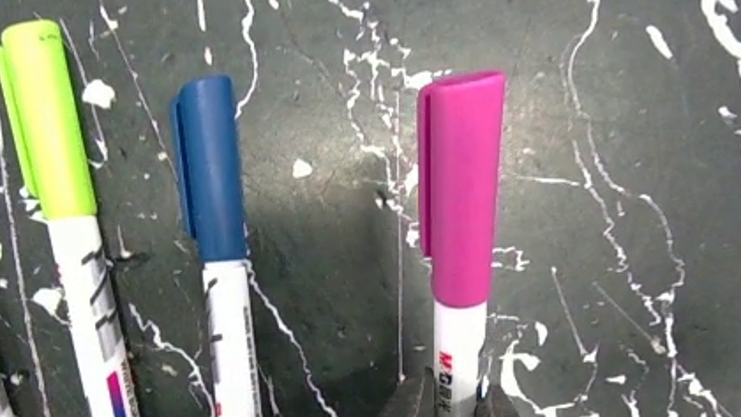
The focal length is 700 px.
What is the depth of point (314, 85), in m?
0.170
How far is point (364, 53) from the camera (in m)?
0.171
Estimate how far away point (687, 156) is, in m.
0.193
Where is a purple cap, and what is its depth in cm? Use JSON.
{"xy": [459, 106], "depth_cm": 10.4}
